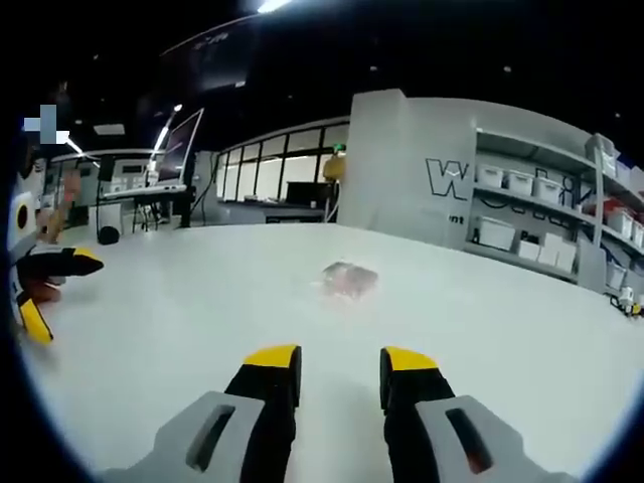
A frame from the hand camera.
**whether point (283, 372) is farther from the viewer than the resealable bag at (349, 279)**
nope

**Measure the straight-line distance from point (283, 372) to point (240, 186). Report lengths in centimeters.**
They're about 561.6 cm apart.

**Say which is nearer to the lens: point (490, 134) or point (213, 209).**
Point (490, 134) is closer.

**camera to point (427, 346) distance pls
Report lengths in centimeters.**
The camera is 17.5 cm from point (427, 346).

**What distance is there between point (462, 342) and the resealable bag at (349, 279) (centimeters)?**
Best guess: 17.8 cm.

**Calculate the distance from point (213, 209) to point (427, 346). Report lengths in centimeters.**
Roughly 293.3 cm in a straight line.

